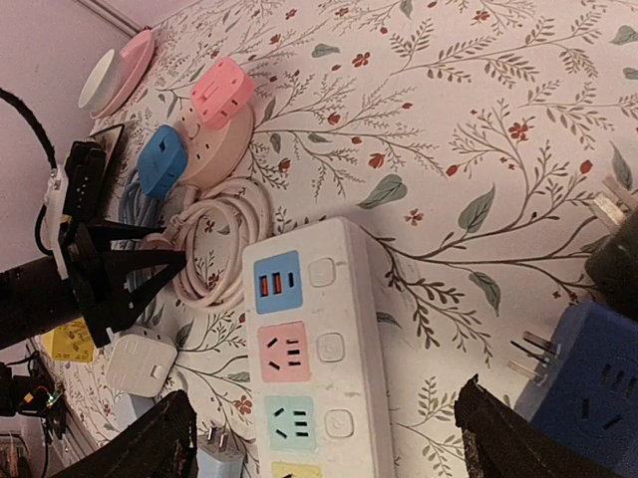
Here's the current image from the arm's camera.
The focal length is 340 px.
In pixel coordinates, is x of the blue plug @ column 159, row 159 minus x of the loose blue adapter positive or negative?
negative
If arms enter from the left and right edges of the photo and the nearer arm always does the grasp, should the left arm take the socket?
yes
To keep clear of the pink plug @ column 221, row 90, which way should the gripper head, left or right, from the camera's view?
right
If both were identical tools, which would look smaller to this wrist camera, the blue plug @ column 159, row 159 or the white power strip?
the blue plug
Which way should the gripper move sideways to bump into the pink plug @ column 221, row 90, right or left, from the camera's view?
left
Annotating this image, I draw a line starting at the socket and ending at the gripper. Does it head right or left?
right
